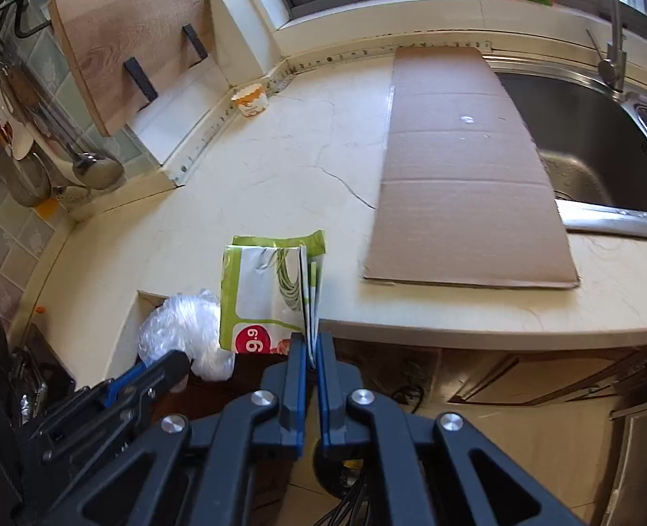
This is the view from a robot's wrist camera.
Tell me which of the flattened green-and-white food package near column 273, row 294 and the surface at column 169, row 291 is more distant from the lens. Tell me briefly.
The surface at column 169, row 291.

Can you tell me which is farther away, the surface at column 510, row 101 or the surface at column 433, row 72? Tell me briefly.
It's the surface at column 433, row 72.

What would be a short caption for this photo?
Gripper holding a package over a kitchen counter

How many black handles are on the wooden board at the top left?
Two handles

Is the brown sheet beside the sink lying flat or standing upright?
It is lying flat on the countertop.

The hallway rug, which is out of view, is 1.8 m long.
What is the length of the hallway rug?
The hallway rug is 1.8 m long.

